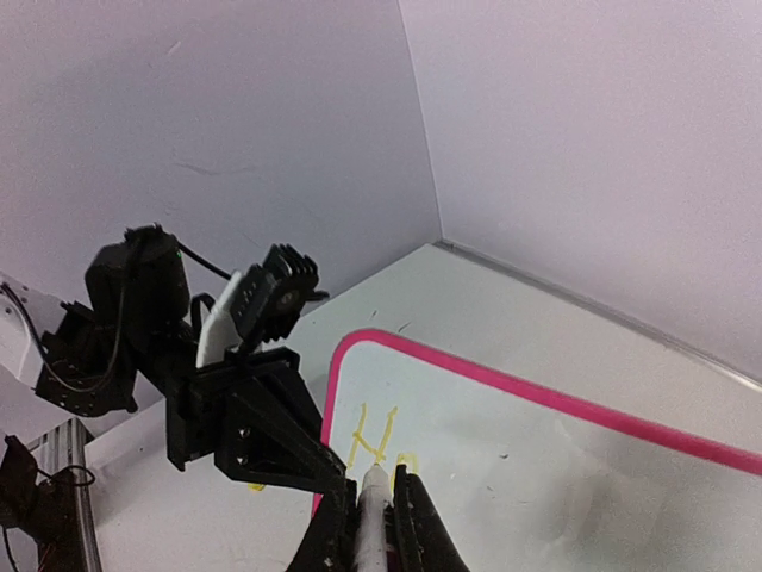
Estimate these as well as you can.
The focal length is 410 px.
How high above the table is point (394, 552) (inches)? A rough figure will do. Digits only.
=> 12
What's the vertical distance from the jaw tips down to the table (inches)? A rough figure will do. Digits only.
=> 11
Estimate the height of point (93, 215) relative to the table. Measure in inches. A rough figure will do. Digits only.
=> 11
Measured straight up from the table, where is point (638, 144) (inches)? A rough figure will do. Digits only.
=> 9
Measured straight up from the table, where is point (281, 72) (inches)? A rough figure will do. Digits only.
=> 15
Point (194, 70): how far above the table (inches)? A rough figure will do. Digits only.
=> 16
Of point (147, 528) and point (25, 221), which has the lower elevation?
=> point (147, 528)
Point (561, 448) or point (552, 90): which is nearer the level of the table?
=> point (561, 448)
